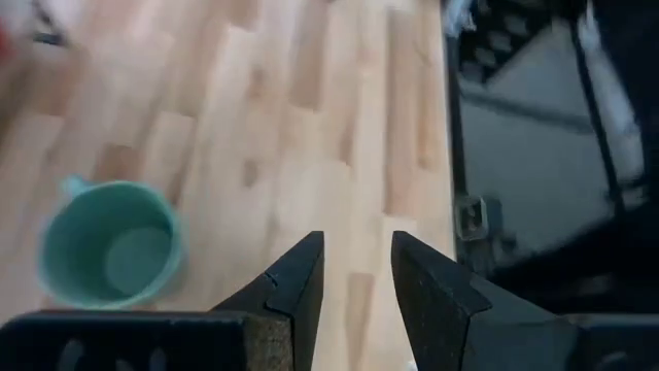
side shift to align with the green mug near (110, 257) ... 215 mm left
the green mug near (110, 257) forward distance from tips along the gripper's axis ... 168 mm
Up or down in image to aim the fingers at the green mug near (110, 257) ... down
